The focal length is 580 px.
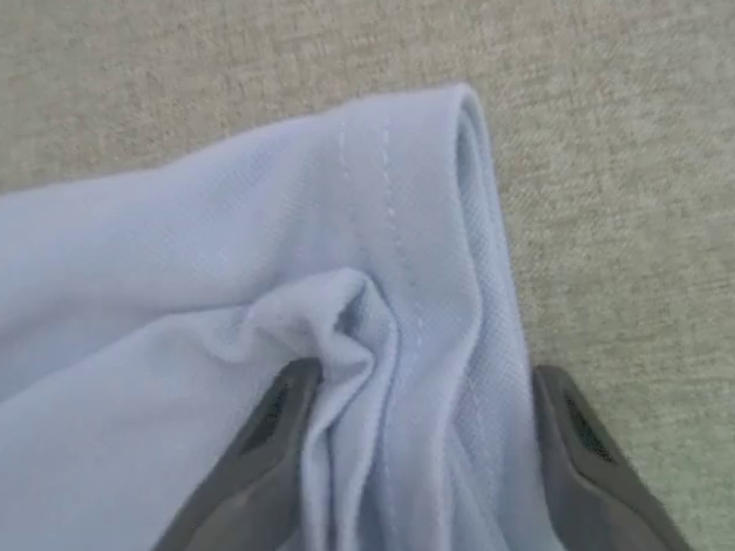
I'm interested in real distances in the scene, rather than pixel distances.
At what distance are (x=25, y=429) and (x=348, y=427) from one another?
59 millimetres

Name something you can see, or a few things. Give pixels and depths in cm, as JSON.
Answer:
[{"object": "hem", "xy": [402, 257], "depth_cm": 9.2}]

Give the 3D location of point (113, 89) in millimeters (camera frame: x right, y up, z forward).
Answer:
(-47, 34, 113)

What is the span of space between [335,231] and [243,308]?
2.1 cm

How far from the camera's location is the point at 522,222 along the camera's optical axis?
9.2 cm

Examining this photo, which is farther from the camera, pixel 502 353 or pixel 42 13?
pixel 42 13

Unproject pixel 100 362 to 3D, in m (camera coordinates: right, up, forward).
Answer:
(-0.046, -0.015, 0.103)

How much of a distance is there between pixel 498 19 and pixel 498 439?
6.9 cm

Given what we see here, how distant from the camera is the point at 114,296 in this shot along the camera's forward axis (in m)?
0.102

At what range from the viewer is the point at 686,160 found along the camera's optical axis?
88mm

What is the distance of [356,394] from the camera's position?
0.091 metres

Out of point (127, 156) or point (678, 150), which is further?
point (127, 156)

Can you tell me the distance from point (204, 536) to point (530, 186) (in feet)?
0.225

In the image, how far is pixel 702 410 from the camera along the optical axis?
0.082 m

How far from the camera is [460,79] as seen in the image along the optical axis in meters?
0.098

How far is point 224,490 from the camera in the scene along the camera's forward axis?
0.244 ft

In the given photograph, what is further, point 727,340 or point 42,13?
point 42,13

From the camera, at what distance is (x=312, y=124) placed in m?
0.099
